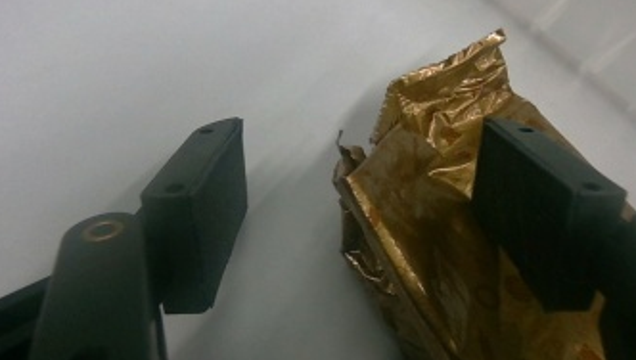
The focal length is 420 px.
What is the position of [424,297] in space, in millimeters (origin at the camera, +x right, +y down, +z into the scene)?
(21, 23, 81)

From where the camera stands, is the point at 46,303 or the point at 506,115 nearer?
the point at 46,303

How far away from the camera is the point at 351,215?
0.09 metres

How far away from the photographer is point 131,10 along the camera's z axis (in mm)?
127

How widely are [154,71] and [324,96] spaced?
51 mm

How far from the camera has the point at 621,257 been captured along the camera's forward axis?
6.6 cm

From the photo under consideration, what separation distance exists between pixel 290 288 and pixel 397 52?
90 mm

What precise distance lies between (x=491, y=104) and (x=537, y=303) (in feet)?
0.17

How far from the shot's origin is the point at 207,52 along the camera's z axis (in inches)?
5.01

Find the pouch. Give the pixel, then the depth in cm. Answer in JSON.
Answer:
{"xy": [462, 247], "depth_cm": 8.8}

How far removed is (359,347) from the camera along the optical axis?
0.10m

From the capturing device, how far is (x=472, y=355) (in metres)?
0.08

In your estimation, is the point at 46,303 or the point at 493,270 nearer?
the point at 46,303

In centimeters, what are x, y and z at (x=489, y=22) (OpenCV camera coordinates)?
(7.0, -6.5, 16.5)

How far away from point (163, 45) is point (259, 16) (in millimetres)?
33

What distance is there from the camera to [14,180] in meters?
0.10

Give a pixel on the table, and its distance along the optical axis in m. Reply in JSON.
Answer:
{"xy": [71, 46], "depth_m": 0.117}

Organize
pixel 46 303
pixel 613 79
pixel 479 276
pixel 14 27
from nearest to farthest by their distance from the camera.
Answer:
pixel 46 303 → pixel 479 276 → pixel 14 27 → pixel 613 79

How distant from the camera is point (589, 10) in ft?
0.47
